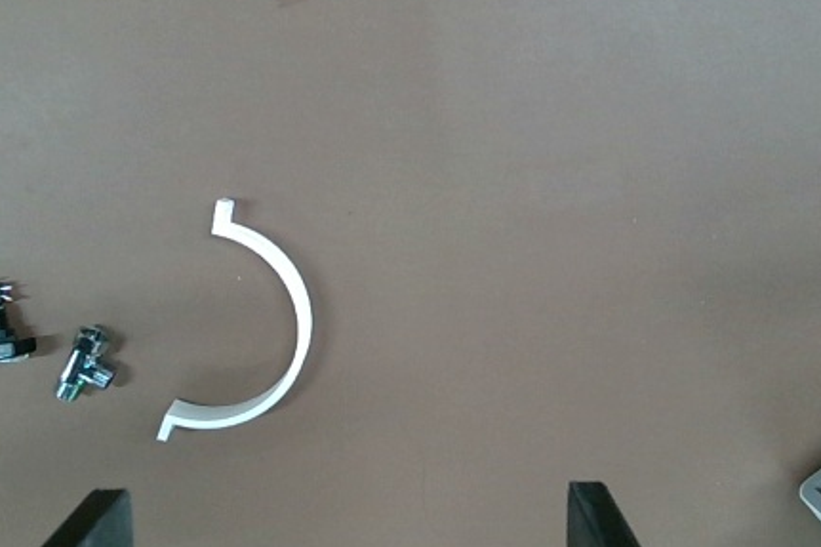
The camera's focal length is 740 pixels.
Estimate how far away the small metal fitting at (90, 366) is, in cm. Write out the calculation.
Actual size ≈ 3.6 cm
Edges: (69, 358), (113, 376)
Size in the image = √((113 - 69)² + (376 - 358)²) = 48 px
Distance from the camera = focal length × actual size / size in the image = 740 × 3.6 / 48 = 55.5 cm
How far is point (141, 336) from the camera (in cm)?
57.9
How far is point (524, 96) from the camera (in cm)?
55.2
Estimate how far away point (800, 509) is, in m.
0.59
